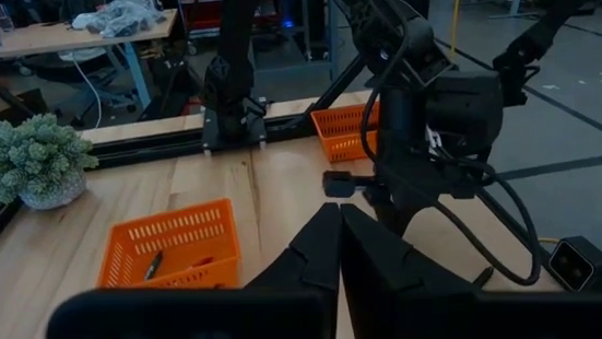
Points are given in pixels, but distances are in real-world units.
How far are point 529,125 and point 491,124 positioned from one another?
2456mm

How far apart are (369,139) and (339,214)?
1.802 feet

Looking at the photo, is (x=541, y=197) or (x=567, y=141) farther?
(x=567, y=141)

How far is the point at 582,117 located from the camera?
2.358 m

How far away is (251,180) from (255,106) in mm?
191

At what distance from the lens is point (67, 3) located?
2.584 meters

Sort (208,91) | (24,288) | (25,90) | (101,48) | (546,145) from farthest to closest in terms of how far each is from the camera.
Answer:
(25,90) > (101,48) > (546,145) > (208,91) > (24,288)

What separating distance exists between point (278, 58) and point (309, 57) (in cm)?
28.6

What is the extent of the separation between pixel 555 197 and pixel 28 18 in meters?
3.438

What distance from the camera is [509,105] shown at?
0.780 meters

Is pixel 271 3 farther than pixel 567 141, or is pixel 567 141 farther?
pixel 271 3

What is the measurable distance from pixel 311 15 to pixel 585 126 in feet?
7.695

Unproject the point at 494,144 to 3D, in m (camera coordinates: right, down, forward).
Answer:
(1.223, -0.155, 2.183)

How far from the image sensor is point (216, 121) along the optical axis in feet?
2.479

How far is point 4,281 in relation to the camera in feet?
1.526

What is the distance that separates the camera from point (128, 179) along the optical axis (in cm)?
64.7

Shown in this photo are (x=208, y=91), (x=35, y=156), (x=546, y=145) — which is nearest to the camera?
(x=35, y=156)

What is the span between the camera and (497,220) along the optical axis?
19.50 inches

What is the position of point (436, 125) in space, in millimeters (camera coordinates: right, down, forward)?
(139, -45, 356)

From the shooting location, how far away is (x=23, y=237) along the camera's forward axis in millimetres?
534

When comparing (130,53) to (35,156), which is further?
(130,53)

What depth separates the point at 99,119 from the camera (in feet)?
8.674

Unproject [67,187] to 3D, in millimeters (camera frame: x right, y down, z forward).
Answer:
(-368, 28, 565)
